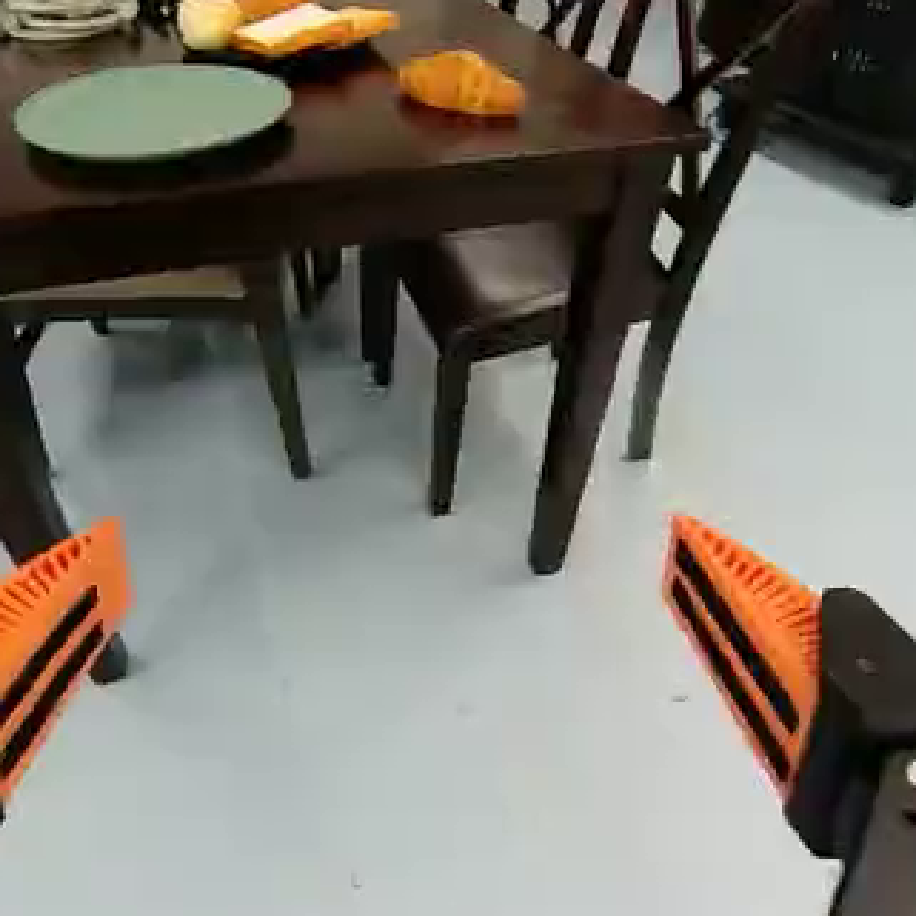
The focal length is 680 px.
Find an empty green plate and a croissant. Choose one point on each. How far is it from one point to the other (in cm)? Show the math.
Empty green plate: at (152, 115), depth ≈ 65.3 cm
Croissant: at (463, 81), depth ≈ 67.1 cm
Gap across the image ≈ 30.3 cm
Depth gap = 67.1 - 65.3 = 1.8 cm
Distance = sqrt(gap across the image^2 + depth gap^2) = sqrt(30.3^2 + 1.8^2) = 30.4 cm
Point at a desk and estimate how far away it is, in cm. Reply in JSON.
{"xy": [341, 138], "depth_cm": 63.2}
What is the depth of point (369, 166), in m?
0.58
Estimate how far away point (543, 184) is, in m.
0.64
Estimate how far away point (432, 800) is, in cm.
82.6
